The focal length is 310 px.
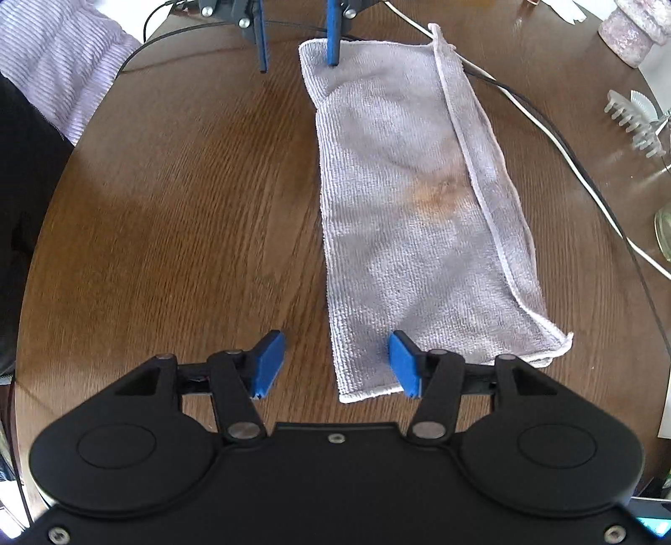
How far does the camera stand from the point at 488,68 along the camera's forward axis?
0.726 feet

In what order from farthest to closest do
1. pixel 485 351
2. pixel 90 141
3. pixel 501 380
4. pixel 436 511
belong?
pixel 90 141 > pixel 485 351 > pixel 501 380 > pixel 436 511

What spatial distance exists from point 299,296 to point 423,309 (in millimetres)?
69

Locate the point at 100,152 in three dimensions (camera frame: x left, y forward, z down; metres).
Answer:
(0.195, 0.206, -0.097)

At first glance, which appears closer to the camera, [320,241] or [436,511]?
[436,511]

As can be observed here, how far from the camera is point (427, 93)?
206mm

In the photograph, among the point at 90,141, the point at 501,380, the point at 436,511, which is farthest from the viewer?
the point at 90,141

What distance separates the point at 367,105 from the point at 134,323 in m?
0.213

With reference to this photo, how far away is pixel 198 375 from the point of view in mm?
86

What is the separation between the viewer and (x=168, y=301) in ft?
0.573

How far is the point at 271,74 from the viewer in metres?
0.217

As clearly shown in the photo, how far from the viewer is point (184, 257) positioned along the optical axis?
0.181 m

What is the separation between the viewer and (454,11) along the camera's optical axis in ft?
0.816

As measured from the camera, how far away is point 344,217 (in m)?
0.180

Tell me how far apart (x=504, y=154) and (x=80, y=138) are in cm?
36.7

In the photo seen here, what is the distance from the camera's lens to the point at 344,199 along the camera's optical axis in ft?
0.601

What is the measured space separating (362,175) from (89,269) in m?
0.201

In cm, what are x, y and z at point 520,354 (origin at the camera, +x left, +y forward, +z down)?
(-10.7, 14.9, 5.0)

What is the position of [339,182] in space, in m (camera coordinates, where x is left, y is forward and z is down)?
(-0.006, 0.186, -0.051)

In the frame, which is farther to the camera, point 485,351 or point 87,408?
point 485,351

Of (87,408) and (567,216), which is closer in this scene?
(87,408)

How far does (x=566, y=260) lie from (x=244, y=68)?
29.0 centimetres

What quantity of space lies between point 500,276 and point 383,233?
76 millimetres
